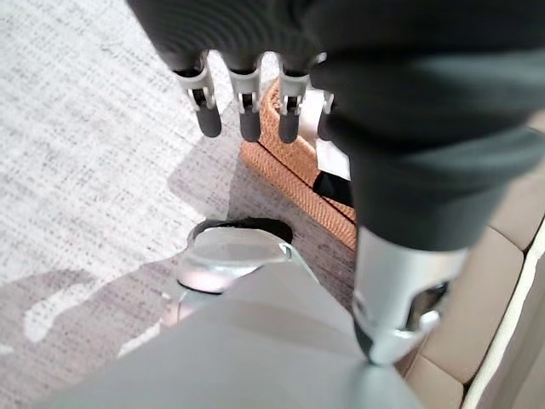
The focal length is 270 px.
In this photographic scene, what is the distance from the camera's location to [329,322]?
13.3 centimetres

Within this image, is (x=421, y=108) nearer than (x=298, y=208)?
Yes

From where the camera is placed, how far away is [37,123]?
0.524 m

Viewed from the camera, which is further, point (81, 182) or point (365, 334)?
point (81, 182)

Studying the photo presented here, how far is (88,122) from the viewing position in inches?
21.40

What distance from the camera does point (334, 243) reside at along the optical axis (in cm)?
62.7

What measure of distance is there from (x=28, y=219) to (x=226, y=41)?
0.636 meters

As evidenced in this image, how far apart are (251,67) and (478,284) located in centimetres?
46.5

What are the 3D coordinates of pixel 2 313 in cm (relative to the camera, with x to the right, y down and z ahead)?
(-51.1, 17.4, 48.7)

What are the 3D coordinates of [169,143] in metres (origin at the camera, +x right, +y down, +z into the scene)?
(-0.234, -0.164, 0.572)

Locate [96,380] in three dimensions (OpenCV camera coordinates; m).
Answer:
(-0.069, 0.061, 0.101)

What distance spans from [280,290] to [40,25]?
2.494 feet

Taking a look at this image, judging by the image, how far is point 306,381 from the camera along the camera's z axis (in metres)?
0.102

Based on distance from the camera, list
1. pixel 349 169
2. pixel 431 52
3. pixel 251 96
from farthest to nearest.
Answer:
pixel 251 96 > pixel 349 169 > pixel 431 52

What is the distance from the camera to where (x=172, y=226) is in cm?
56.0

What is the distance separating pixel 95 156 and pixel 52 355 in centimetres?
39.3

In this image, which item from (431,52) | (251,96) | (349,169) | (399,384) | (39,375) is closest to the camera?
(431,52)

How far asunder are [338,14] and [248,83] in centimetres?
9.9

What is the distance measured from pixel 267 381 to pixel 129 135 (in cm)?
59.6

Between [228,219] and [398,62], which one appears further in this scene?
[228,219]

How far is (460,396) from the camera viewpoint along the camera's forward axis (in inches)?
14.37

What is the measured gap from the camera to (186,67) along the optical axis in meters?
0.121

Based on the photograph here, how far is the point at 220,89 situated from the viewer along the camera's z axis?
1.962ft
